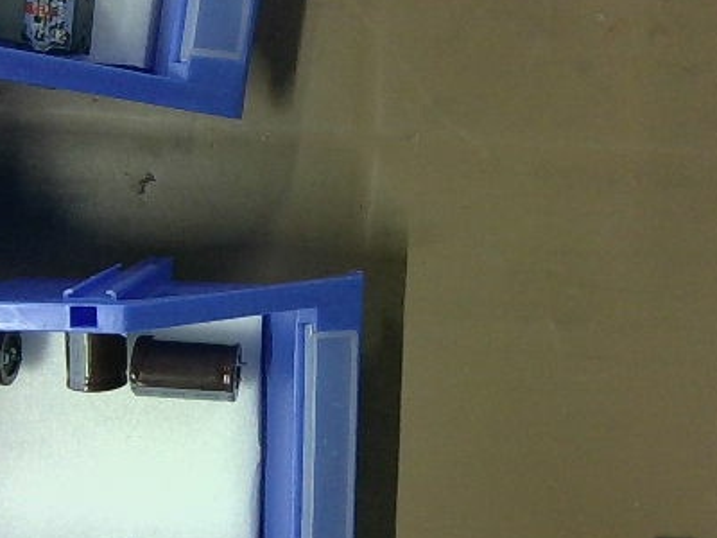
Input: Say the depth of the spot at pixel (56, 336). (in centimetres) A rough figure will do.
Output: It's about 41cm away.
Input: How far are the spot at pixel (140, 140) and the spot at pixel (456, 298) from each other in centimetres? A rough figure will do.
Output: It's about 19cm.
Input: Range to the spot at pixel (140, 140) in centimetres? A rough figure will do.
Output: It's 44cm away.
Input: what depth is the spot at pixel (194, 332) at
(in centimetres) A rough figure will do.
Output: Around 41cm.
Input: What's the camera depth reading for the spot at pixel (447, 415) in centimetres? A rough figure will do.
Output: Somewhere near 47cm.
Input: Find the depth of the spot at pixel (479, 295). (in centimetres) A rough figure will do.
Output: Depth: 46cm.
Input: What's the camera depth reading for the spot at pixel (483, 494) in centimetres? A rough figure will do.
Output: 47cm.
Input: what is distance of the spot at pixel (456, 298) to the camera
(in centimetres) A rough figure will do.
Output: Roughly 46cm from the viewpoint.
